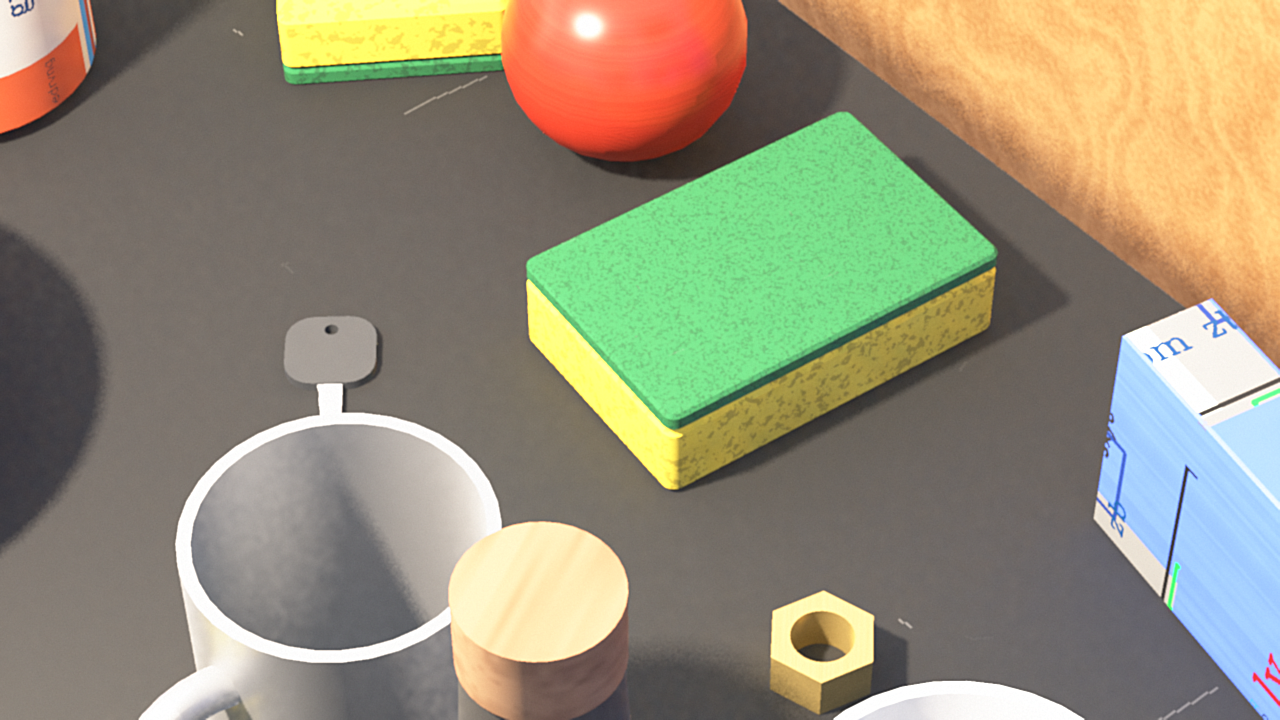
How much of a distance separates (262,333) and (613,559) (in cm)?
37.3

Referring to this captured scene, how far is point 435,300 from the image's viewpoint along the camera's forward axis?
0.885m

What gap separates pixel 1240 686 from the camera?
2.578 feet

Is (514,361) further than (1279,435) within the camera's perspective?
Yes

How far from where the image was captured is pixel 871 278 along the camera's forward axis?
33.32 inches

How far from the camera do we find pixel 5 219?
90.9 cm

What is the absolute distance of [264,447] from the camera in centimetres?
69.6

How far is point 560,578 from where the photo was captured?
1.696 ft

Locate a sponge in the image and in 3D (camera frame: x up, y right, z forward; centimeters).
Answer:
(759,297), at (1.7, 3.3, 84.2)

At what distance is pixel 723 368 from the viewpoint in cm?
82.4

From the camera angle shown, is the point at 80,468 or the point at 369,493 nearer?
the point at 369,493

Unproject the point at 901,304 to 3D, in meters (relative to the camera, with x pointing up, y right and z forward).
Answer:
(0.015, 0.071, 0.841)

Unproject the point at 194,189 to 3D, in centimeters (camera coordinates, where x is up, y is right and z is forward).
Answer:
(5.1, -13.3, 91.7)

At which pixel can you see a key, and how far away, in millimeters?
(330, 357), 866 millimeters

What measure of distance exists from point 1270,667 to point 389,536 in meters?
0.223

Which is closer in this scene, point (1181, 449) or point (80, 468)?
point (1181, 449)

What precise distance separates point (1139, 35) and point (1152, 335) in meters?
0.524

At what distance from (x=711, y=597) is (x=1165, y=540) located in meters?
0.119

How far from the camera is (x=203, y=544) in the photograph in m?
0.691
